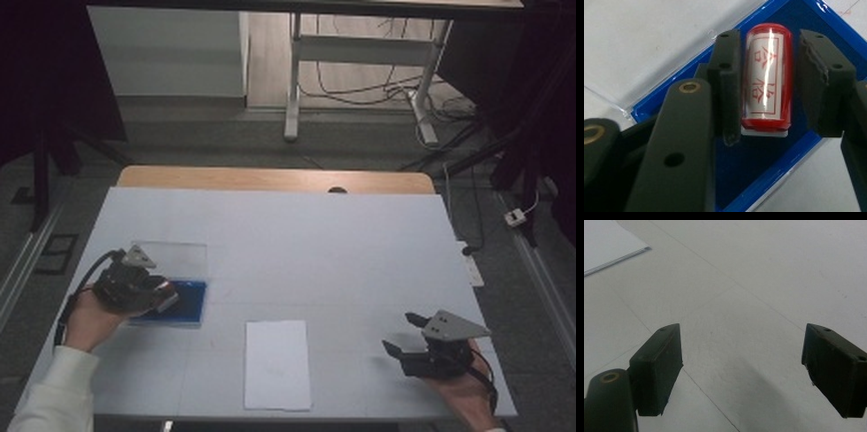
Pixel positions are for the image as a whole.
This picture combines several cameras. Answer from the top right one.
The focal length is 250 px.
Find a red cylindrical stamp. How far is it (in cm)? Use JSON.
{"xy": [767, 77], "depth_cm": 10.2}
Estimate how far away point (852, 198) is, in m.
0.140
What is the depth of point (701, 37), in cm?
17.0
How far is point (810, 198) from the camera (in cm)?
14.1
